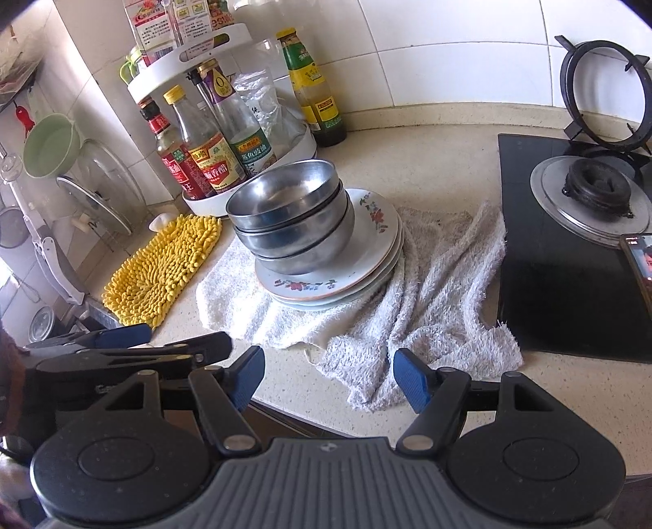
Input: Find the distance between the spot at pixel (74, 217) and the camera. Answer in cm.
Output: 53.6 cm
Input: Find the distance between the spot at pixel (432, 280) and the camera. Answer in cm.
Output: 27.8 cm
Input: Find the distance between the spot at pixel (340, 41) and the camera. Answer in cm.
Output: 44.6 cm
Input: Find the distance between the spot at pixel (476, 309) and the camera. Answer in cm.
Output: 23.9 cm
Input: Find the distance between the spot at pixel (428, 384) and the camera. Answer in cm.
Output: 9.3 cm
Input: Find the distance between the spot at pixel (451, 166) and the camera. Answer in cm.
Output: 40.7 cm
